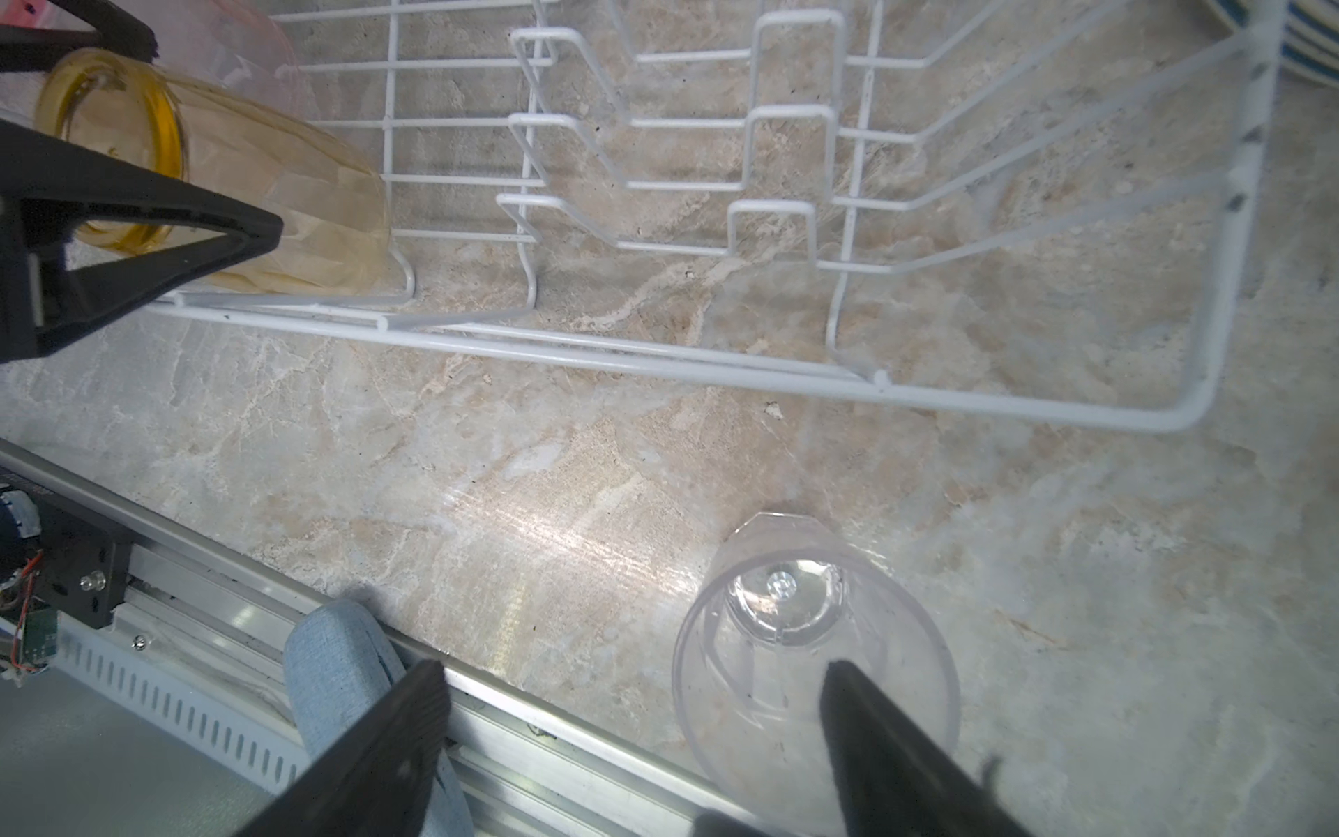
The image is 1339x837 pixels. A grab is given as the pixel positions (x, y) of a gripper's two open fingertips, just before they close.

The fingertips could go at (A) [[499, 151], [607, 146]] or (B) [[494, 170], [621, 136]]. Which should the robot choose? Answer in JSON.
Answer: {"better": "A", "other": "blocked"}

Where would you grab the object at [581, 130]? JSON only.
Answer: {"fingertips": [[550, 103], [561, 165]]}

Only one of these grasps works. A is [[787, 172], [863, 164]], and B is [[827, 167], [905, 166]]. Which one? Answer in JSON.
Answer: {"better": "B", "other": "finger_hits_object"}

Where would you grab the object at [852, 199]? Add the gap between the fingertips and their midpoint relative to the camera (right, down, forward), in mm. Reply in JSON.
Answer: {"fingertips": [[814, 162], [920, 220]], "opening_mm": 52, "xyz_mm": [102, -94, 206]}

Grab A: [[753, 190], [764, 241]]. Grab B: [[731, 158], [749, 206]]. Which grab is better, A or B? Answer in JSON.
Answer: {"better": "A", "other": "finger_hits_object"}

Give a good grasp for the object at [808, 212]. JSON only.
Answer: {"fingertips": [[751, 183], [762, 250]]}

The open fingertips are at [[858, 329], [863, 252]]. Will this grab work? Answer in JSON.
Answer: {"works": true}

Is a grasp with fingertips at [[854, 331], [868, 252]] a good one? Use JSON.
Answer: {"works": true}

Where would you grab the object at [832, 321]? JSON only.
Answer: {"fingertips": [[835, 241], [840, 334]]}

